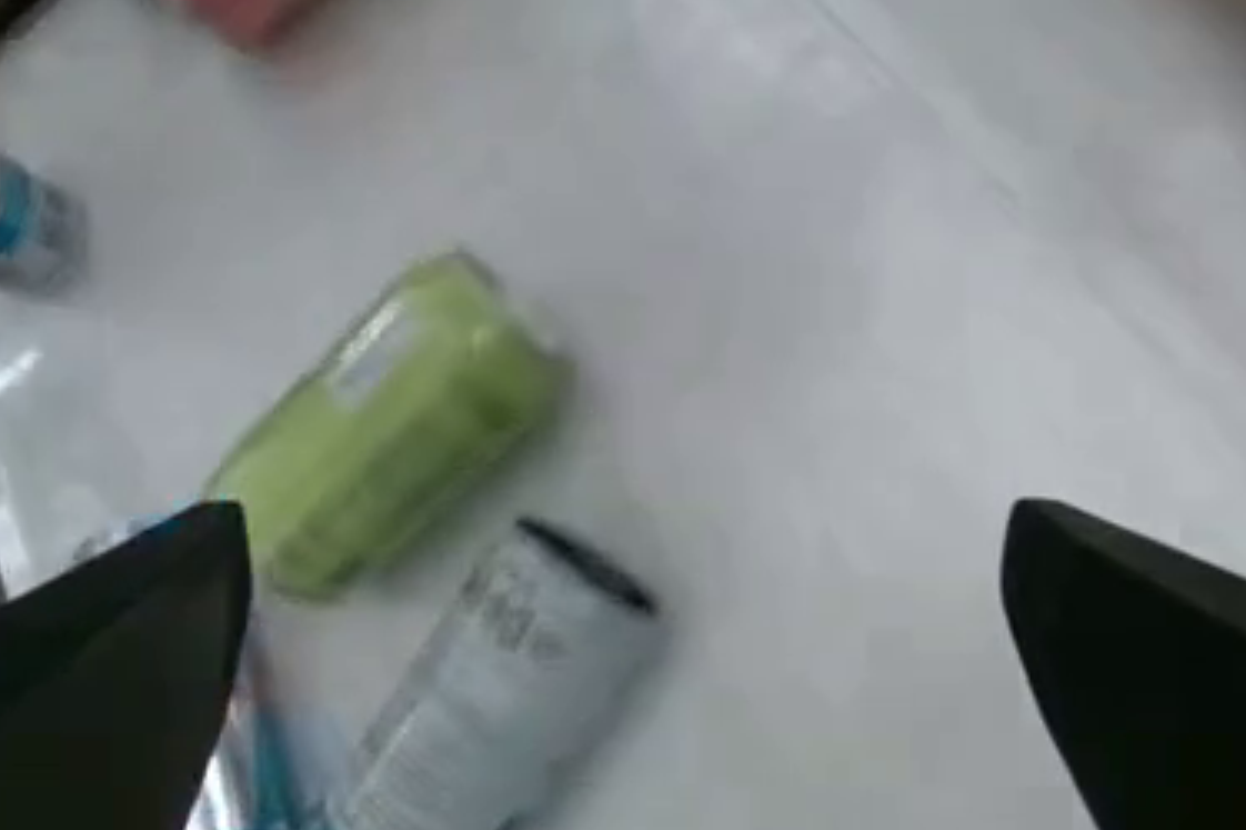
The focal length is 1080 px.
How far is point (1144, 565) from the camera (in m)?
0.092
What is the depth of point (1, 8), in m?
0.560
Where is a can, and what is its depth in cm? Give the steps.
Location: (544, 641)
Edge pixels: (375, 724), (516, 819)
Apparent size = sqrt((516 - 375)**2 + (819 - 724)**2) = 170 px
Actual size ~ 5.2 cm
Depth = focal length * actual size / apparent size = 1080 * 5.2 / 170 = 33.0 cm
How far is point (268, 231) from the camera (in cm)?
46.4
